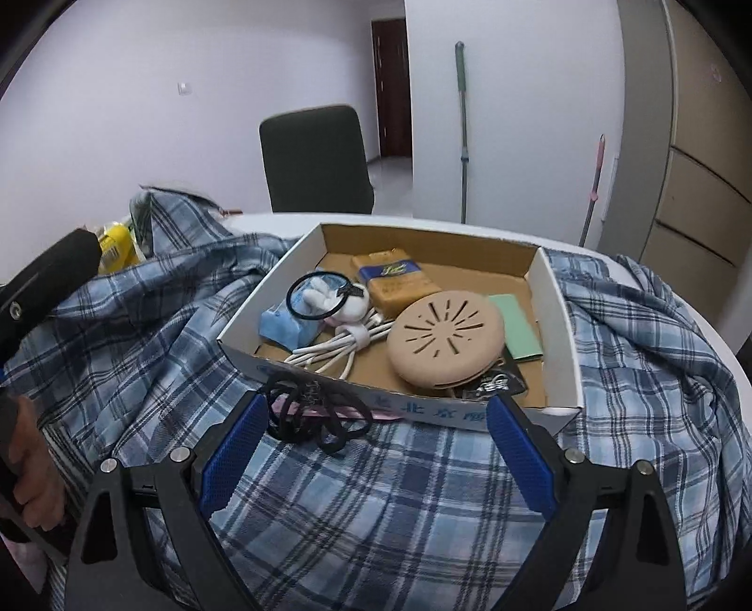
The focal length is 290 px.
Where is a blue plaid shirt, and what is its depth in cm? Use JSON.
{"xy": [376, 507], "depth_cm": 13.6}
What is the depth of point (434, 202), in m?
1.319
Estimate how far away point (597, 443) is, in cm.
14.3
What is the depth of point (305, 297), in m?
0.219
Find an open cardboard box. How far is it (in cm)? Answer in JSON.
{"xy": [559, 309], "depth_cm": 19.1}
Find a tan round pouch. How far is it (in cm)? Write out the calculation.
Position in the image: (444, 339)
Endpoints: (389, 360), (502, 319)
Span in the image = √((502 - 389)² + (360 - 319)²) = 120 px
True span ≈ 7.8 cm
Distance = focal length · true span / span in the image = 290 · 7.8 / 120 = 18.9 cm
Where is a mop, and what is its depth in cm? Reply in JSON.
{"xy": [463, 122], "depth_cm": 99.9}
